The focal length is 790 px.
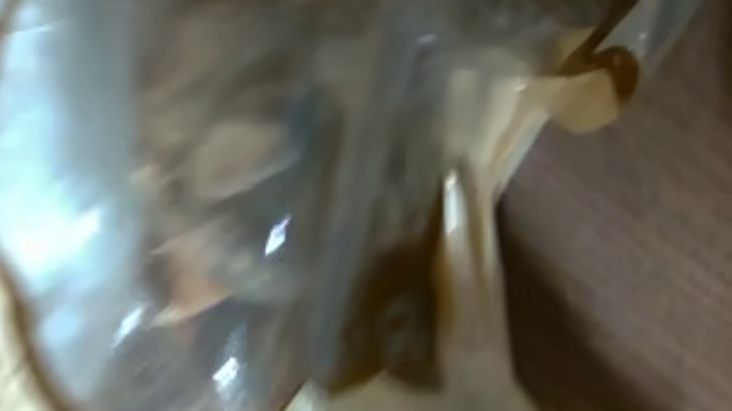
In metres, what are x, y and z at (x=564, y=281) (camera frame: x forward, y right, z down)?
(0.154, 0.037, 0.014)

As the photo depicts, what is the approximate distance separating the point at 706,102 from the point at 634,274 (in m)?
0.034

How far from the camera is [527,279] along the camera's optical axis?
15.4cm

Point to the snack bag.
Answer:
[266,182]

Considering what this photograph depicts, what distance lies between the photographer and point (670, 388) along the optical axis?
162 mm

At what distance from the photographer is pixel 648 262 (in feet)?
0.502

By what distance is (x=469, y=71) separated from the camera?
128 millimetres

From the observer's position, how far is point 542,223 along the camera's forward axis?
15.0cm

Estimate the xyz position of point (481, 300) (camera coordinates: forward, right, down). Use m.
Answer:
(0.143, 0.020, 0.017)

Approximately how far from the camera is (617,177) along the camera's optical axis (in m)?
0.147

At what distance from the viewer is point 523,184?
14.7 centimetres

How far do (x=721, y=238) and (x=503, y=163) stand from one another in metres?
0.043

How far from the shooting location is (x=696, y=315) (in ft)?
0.513
